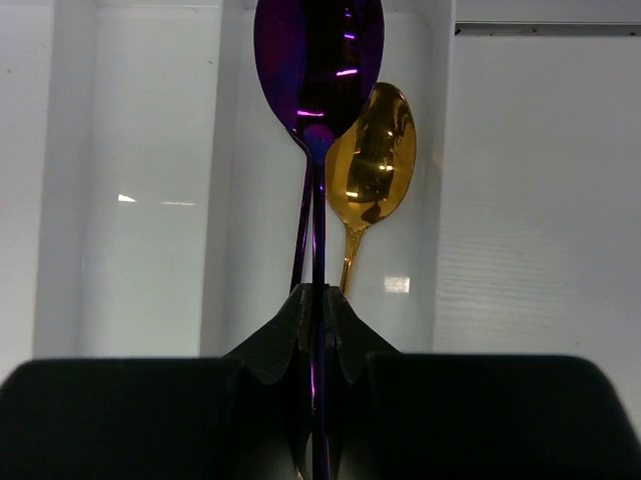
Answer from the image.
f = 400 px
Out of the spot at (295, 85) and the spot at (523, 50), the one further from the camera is the spot at (523, 50).
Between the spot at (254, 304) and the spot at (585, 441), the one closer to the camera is the spot at (585, 441).
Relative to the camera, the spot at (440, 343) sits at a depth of 19.9 cm.
